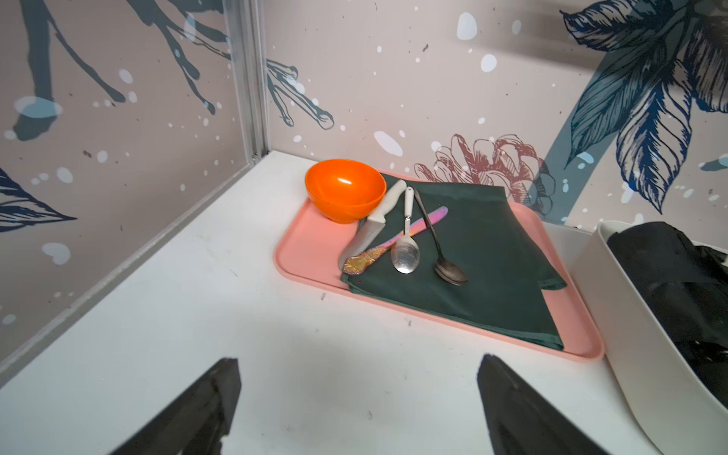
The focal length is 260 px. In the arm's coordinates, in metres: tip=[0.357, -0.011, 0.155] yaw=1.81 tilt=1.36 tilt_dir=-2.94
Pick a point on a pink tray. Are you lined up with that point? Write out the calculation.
Pink tray: pixel (311, 251)
Spot straight below the gripper: below the picture
Gap right in the picture ≈ -0.040 m
Gap up in the picture ≈ 0.189 m
Picture right, in the arm's axes = (cos(yaw), sin(yaw)) = (cos(1.81), sin(1.81)) = (-0.237, 0.972)
Picture up, in the arm's axes = (-sin(yaw), cos(yaw)) = (-0.972, -0.237)
Move = gap right · picture right + gap up · picture up = -0.040 · (-0.237, 0.972) + 0.189 · (-0.972, -0.237) = (-0.174, -0.084) m
Target = tip + move = (0.357, -0.011) + (-0.174, -0.084) = (0.183, -0.095) m
Length of the move = √((-0.174)² + (-0.084)²) = 0.193 m
Lined up (within 0.02 m)? 0.193 ≥ 0.02, so no
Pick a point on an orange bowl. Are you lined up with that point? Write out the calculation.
Orange bowl: pixel (344, 189)
Spot straight below the gripper: below the picture
Gap right in the picture ≈ -0.006 m
Gap up in the picture ≈ 0.283 m
Picture right, in the arm's axes = (cos(yaw), sin(yaw)) = (cos(1.81), sin(1.81)) = (-0.237, 0.972)
Picture up, in the arm's axes = (-sin(yaw), cos(yaw)) = (-0.972, -0.237)
Move = gap right · picture right + gap up · picture up = -0.006 · (-0.237, 0.972) + 0.283 · (-0.972, -0.237) = (-0.274, -0.073) m
Target = tip + move = (0.357, -0.011) + (-0.274, -0.073) = (0.083, -0.084) m
Length of the move = √((-0.274)² + (-0.073)²) = 0.284 m
Lined up (within 0.02 m)? 0.284 ≥ 0.02, so no
